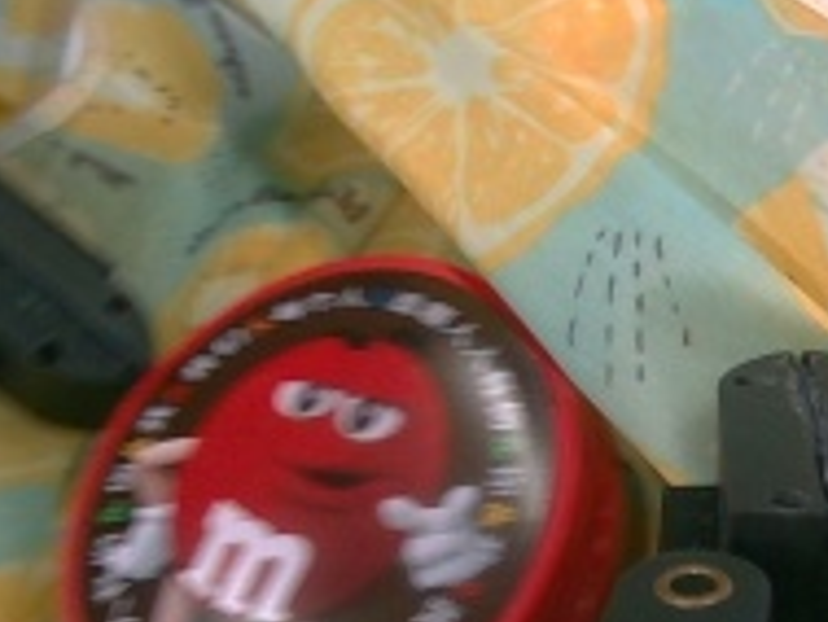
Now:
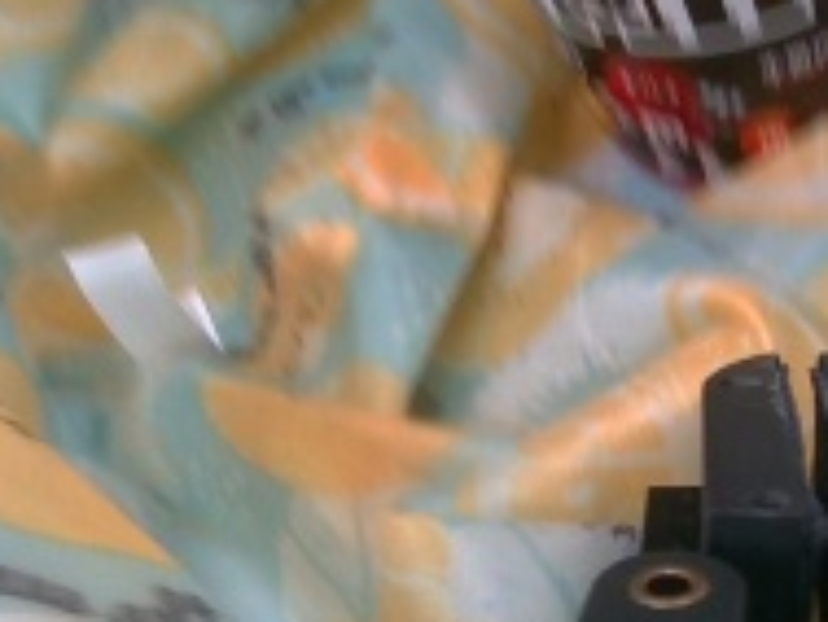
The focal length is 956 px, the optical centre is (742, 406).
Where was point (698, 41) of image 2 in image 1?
out of view
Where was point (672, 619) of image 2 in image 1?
on the gripper
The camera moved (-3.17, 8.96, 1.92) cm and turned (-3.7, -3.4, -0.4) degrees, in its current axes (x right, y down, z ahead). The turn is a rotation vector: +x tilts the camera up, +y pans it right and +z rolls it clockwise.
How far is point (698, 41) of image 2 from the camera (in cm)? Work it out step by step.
Same point in image 1: out of view, so can't triangulate
Depth: about 11.3 cm
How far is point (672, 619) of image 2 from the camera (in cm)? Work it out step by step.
Same point in image 1: it moves with the camera, so can't triangulate
Depth: about 6.7 cm
